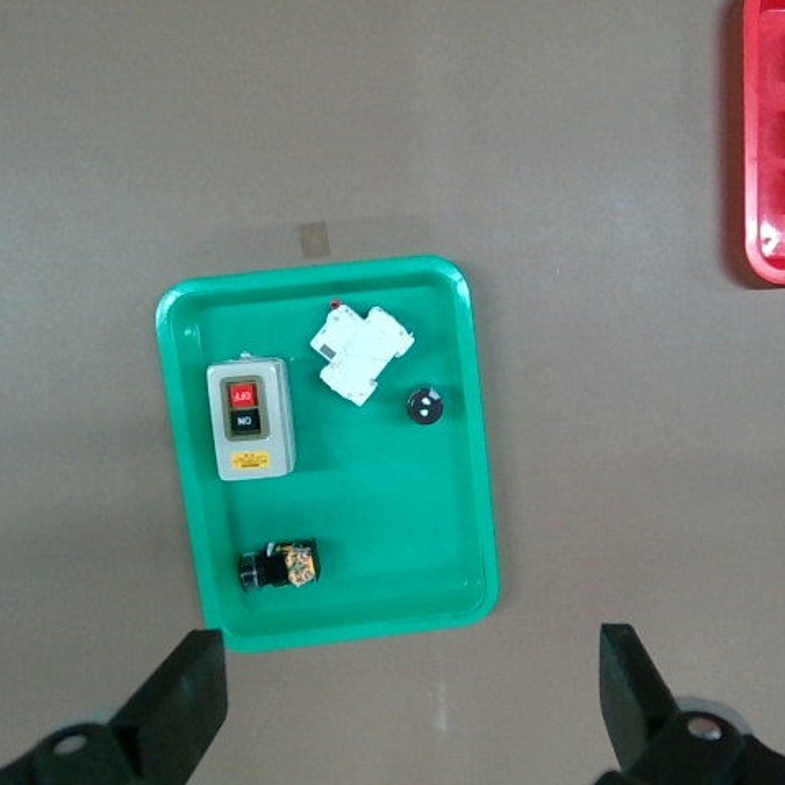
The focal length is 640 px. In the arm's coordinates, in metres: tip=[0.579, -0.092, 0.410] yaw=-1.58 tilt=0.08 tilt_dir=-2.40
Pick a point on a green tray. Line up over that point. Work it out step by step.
Green tray: pixel (402, 525)
Where the gripper would land: (420, 410)
Error right in the picture ≈ -0.020 m
Error up in the picture ≈ -0.116 m
Picture right, in the arm's axes = (cos(yaw), sin(yaw)) = (cos(-1.58), sin(-1.58)) = (-0.009, -1.000)
Picture up, in the arm's axes = (-sin(yaw), cos(yaw)) = (1.000, -0.009)
Move = error right × picture right + error up × picture up = -0.020 × (-0.009, -1.000) + (-0.116) × (1.000, -0.009) = (-0.116, 0.021) m
Goal = tip + move = (0.579, -0.092) + (-0.116, 0.021) = (0.463, -0.071) m
Length of the move = √((-0.116)² + 0.021²) = 0.118 m
Already lined up (within 0.02 m)? 0.118 ≥ 0.02, so no
